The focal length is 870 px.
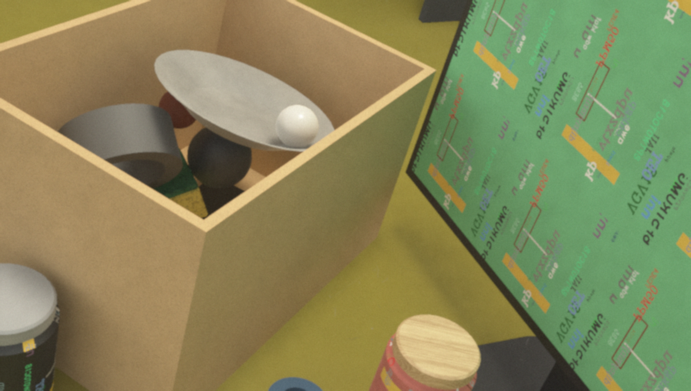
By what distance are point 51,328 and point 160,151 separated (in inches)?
7.70

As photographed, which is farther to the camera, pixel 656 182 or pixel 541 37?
pixel 541 37

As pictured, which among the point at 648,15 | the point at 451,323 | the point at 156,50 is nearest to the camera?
the point at 648,15

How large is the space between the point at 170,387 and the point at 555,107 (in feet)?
1.309

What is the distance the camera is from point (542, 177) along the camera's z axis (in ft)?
2.570

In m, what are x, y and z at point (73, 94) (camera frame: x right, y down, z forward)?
(-0.251, -0.094, 0.807)

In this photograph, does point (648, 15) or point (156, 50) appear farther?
point (156, 50)

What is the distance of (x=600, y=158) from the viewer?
721 millimetres

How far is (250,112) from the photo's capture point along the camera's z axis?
867 mm

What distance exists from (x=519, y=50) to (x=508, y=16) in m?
0.035

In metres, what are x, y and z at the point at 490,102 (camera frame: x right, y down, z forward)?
(0.139, -0.089, 0.838)

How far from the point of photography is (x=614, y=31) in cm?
69.8

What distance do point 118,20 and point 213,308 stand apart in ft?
1.017

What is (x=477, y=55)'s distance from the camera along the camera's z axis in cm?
85.1

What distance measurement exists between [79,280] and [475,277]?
473mm

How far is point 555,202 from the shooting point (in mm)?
771

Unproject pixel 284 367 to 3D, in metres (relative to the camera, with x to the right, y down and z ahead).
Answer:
(-0.056, 0.158, 0.804)

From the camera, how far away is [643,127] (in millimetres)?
680

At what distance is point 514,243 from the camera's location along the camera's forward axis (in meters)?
0.822

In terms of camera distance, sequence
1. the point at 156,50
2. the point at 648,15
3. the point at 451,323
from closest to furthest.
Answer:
the point at 648,15 < the point at 451,323 < the point at 156,50

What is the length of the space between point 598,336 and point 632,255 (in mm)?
82

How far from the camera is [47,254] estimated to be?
26.76 inches

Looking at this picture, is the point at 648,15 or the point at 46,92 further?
the point at 46,92
